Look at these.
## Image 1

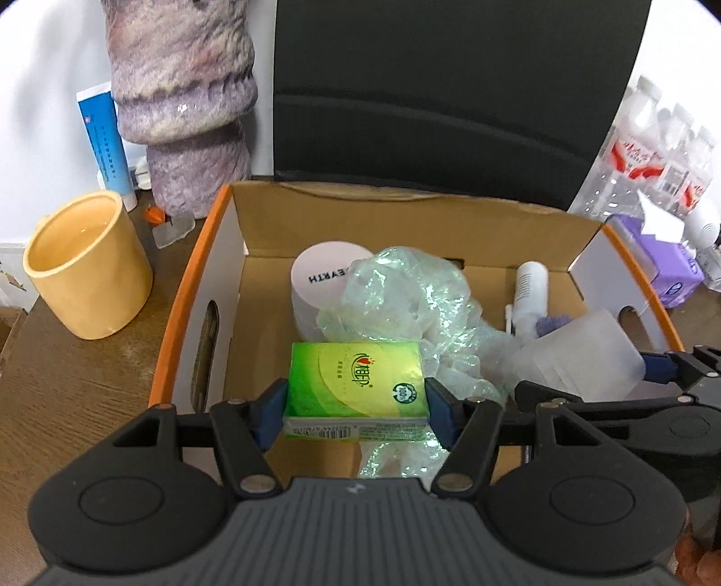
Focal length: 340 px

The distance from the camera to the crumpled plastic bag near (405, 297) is 164 millimeters.
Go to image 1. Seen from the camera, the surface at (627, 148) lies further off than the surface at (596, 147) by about 51 millimeters.
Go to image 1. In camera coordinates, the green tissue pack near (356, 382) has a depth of 146 millimeters.
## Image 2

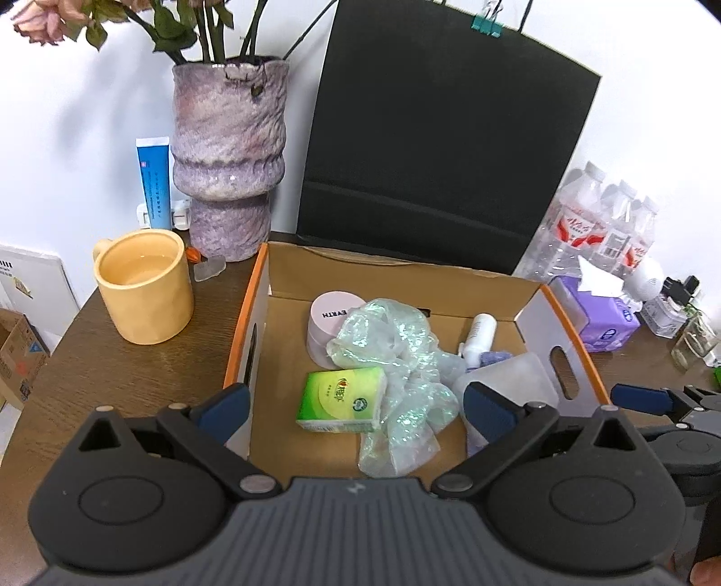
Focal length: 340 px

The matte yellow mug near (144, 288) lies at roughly 247 millimeters from the camera.
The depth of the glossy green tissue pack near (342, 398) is 251 millimeters.
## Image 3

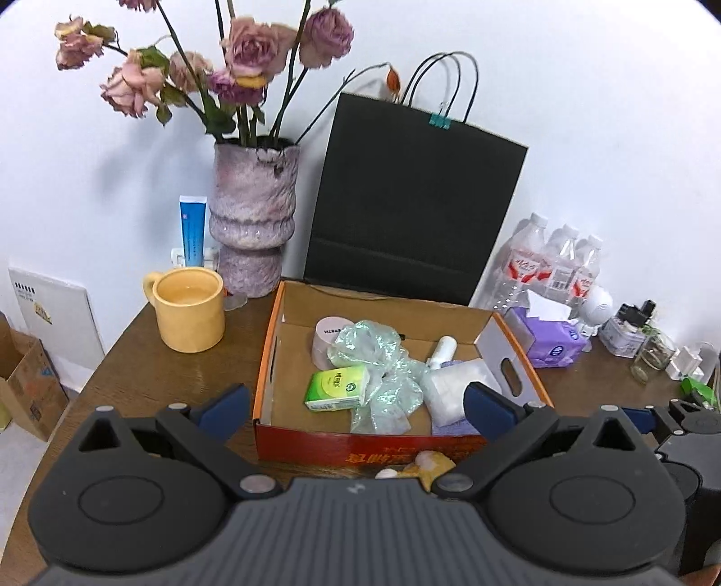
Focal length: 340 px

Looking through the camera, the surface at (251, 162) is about 394 millimeters away.
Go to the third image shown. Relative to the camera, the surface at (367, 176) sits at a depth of 410 millimeters.
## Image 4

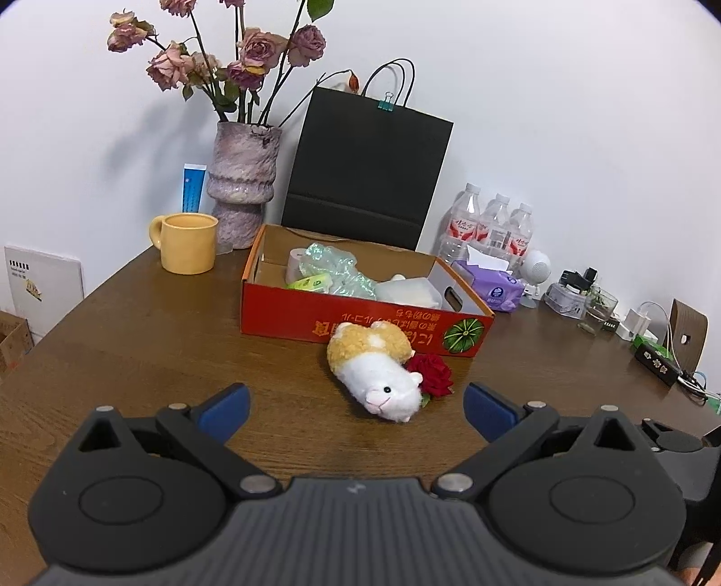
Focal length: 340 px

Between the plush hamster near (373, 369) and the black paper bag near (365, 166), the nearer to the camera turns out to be the plush hamster.
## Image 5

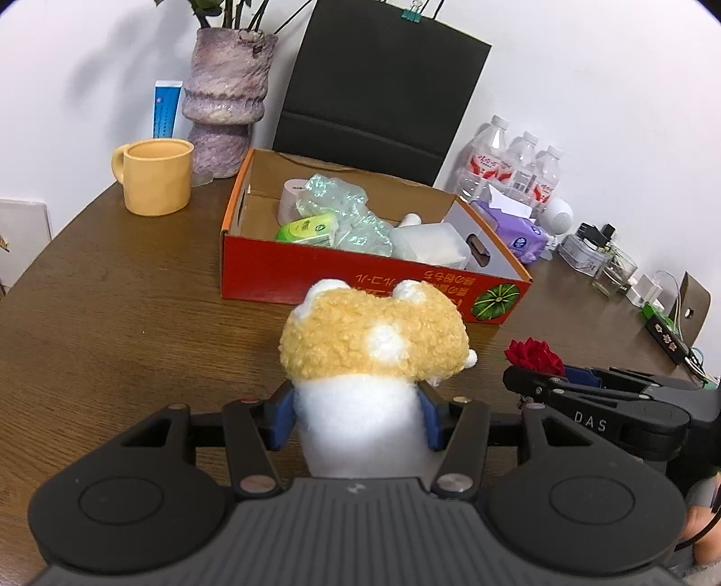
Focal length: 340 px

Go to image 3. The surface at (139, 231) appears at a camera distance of 582 millimeters.
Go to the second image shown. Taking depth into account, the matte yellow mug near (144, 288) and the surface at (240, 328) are 102 millimeters apart.
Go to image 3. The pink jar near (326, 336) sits 406 millimeters from the camera.
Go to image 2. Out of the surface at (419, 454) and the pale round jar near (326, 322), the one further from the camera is the pale round jar near (326, 322).
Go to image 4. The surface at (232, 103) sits 487 millimeters from the camera.
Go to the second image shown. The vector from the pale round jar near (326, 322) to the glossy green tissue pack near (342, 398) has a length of 68 millimeters.
